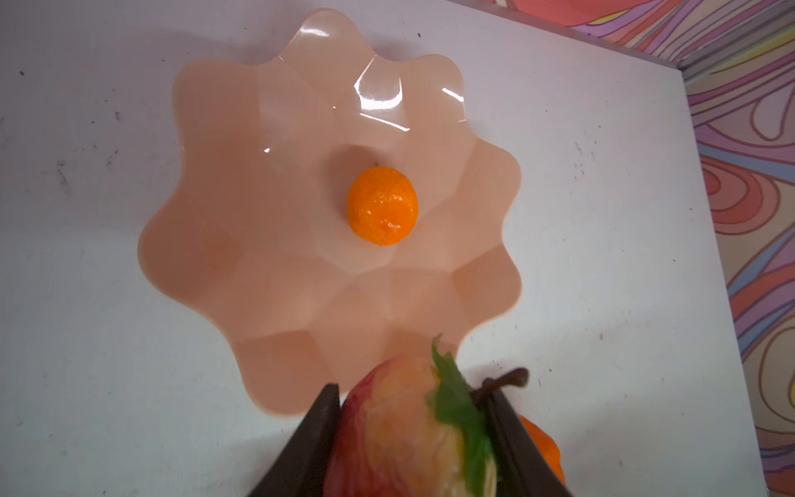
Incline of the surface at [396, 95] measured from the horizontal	49 deg
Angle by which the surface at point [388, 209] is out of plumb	68 deg
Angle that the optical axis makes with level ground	68 deg
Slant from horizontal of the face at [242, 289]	42 deg
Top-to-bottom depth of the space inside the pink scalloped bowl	59 millimetres
